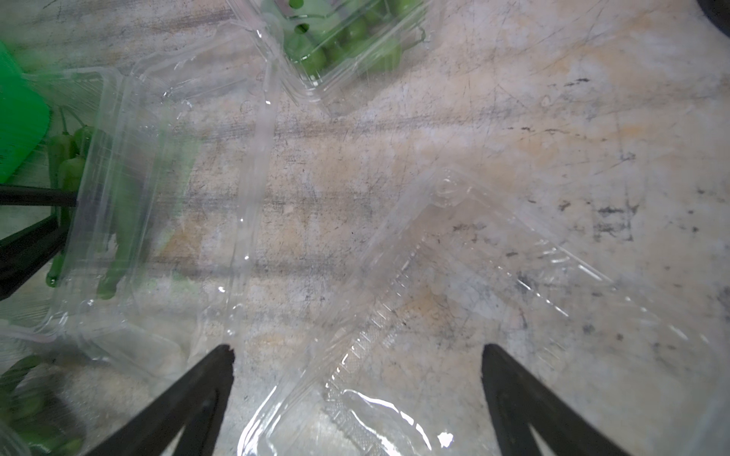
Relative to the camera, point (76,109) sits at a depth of 10.2 in.
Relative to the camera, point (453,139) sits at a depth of 7.2 in.
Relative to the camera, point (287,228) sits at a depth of 7.7 in.
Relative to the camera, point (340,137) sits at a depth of 7.9 in.
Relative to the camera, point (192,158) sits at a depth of 8.8 in.
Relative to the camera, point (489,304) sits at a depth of 6.3 in.
